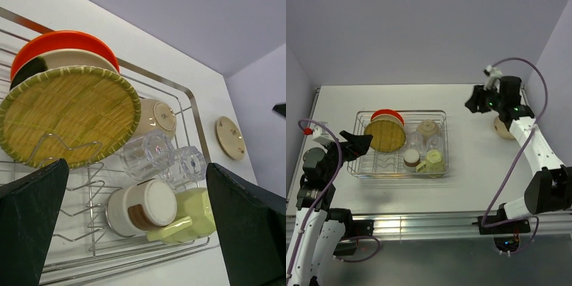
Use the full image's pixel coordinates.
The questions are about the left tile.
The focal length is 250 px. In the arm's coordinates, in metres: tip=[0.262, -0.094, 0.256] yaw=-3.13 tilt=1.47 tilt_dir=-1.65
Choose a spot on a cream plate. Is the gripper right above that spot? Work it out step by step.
Cream plate: pixel (62, 56)
Where the gripper would land: (15, 228)
Offset right in the image ~ -0.033 m (measured in the arm's xy plane; from this camera angle, the point appears right of the landing spot)
Offset up in the image ~ 0.174 m
Image right, in the arm's axes = (cos(yaw), sin(yaw)) = (cos(-3.13), sin(-3.13)) = (-1.000, -0.012)
Image up, in the arm's axes = (-sin(yaw), cos(yaw)) = (0.012, -1.000)
Move = offset right * image right + offset up * image up = -0.033 * (-1.000, -0.012) + 0.174 * (0.012, -1.000) = (0.035, -0.174) m
New position = tip + move = (0.262, -0.094) + (0.035, -0.174) = (0.297, -0.268) m
Distance to move = sqrt(0.035**2 + (-0.174)**2) = 0.177 m
Lined up (within 0.02 m)? 0.177 >= 0.02, so no
